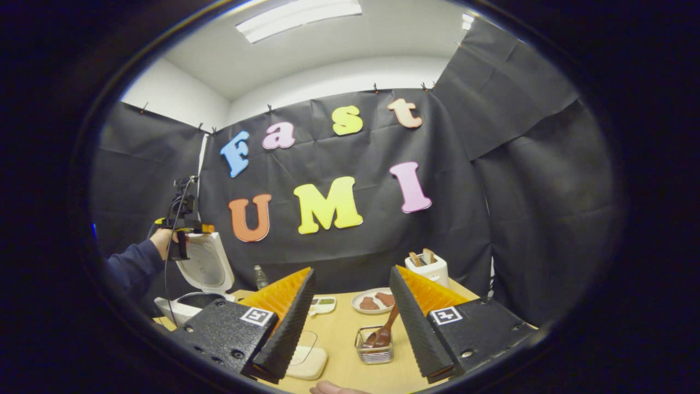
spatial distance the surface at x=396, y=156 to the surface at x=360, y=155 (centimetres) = 21.4
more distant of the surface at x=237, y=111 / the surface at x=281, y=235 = surface at x=237, y=111
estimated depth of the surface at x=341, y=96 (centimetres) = 112.8
